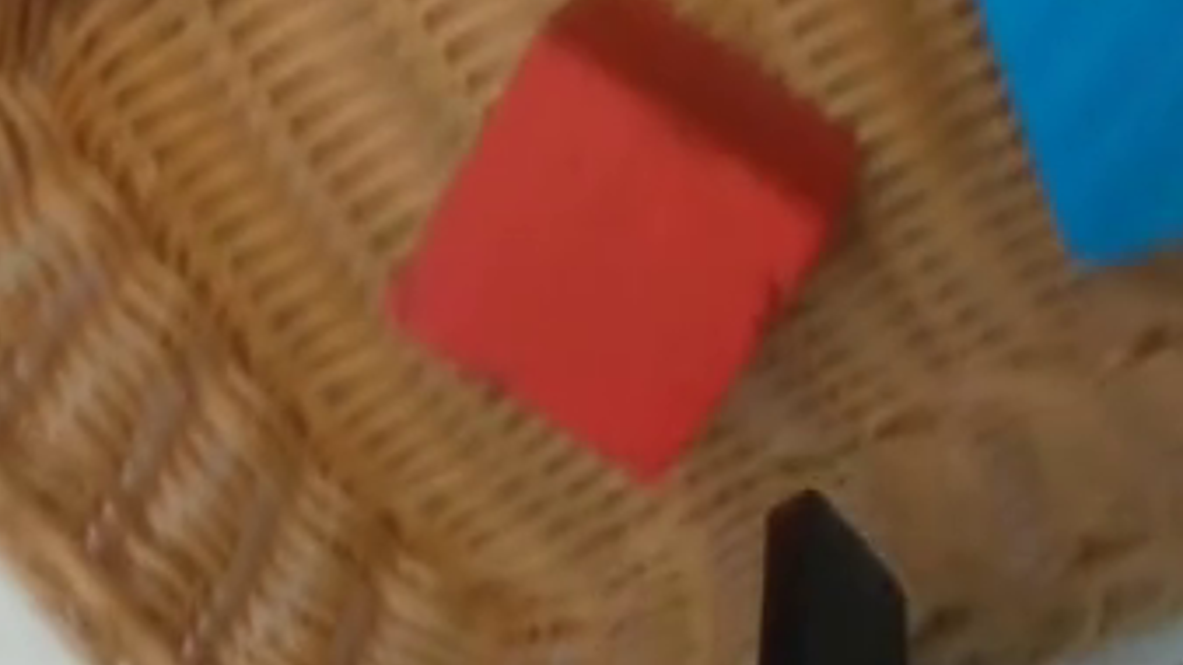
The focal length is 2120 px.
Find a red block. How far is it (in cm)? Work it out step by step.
Location: (652, 197)
Opposite edges: (480, 134), (771, 316)
Size in pixels = sqrt((771 - 480)^2 + (316 - 134)^2) = 343 px
Physical size ≈ 4.6 cm
Distance from the camera = focal length * physical size / size in pixels = 2120 * 4.6 / 343 = 28.4 cm
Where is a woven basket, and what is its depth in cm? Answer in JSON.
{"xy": [99, 61], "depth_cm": 35.0}
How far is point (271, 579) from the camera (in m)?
0.37
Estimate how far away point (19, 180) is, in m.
0.35
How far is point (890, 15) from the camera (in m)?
0.33
